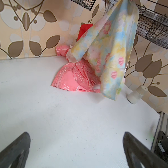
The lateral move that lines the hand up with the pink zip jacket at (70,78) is 2.7 cm left.
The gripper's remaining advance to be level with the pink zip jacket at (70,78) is 38.8 cm.
